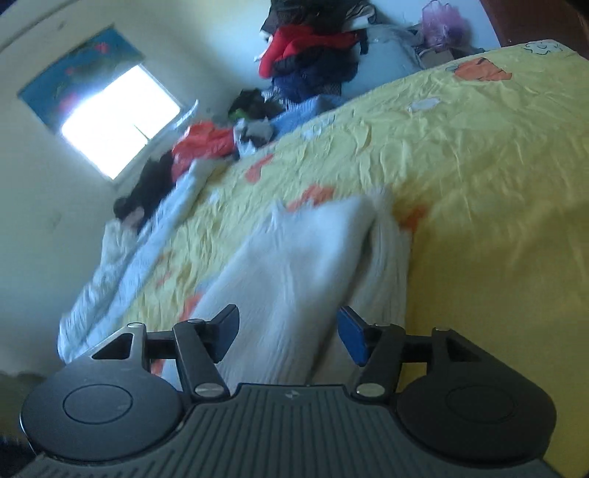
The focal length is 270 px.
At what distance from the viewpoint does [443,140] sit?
29.2 centimetres

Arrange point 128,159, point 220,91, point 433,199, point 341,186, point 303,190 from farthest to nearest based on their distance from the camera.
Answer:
1. point 220,91
2. point 128,159
3. point 303,190
4. point 341,186
5. point 433,199

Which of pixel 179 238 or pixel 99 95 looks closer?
pixel 179 238

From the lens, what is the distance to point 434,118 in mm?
330

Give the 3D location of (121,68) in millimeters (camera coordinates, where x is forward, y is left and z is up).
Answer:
(1816, 1656, 1704)

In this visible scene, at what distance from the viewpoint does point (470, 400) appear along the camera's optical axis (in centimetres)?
4.6

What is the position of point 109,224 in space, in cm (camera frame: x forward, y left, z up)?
(94.9, 76.3, 8.6)

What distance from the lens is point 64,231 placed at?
5.207 ft

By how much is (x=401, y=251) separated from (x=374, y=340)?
0.429ft

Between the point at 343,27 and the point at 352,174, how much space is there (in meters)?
1.567

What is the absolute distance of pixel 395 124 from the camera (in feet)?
1.278

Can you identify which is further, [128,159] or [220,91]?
[220,91]

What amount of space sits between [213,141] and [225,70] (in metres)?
1.989

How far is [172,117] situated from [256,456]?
279.6cm

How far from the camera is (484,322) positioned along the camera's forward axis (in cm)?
15.2

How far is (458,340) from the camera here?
2.92 inches

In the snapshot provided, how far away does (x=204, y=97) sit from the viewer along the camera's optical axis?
2.438 meters
